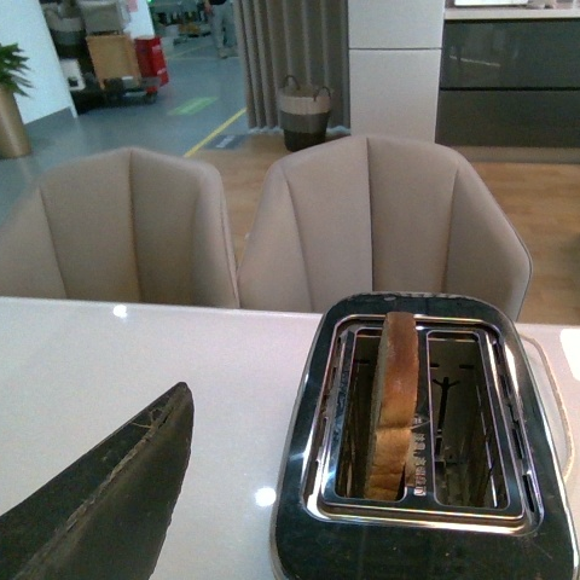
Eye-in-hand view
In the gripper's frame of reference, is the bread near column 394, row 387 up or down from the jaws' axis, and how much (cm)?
Down: 10.8 cm
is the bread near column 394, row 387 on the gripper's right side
Yes
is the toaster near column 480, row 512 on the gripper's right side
Yes
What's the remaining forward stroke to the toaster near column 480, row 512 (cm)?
Roughly 7.7 cm
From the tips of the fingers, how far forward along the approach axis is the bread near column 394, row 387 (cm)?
Roughly 13.0 cm
